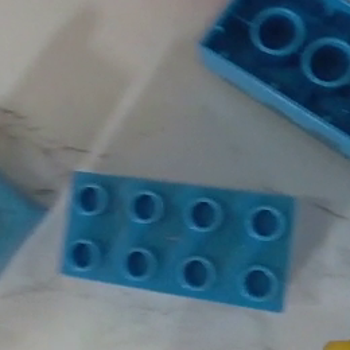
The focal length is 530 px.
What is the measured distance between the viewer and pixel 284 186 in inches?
6.67

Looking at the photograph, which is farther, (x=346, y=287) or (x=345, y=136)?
(x=346, y=287)

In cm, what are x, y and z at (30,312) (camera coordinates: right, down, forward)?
(-4.8, 4.6, 17.3)

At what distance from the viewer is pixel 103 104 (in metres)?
0.175

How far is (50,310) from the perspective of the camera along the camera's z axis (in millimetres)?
172

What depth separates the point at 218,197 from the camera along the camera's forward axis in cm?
15.1

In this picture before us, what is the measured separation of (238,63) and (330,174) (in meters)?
0.044

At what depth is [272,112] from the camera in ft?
0.561

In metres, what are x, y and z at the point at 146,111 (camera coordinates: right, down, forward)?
(-0.010, -0.021, 0.174)

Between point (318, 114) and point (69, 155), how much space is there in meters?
0.077

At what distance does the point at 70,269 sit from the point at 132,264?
1.8 centimetres

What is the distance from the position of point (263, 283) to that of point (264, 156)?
41 millimetres

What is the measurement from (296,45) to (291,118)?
2.1 cm

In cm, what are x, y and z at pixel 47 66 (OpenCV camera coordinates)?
(-4.4, -3.7, 17.8)

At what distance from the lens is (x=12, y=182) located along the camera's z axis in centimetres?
17.6

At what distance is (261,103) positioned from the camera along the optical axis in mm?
171

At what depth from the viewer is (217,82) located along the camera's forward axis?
0.173 metres

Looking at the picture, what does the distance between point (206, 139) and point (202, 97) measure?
0.013 metres

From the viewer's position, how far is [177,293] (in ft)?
0.491

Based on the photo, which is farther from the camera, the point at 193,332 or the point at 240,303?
the point at 193,332
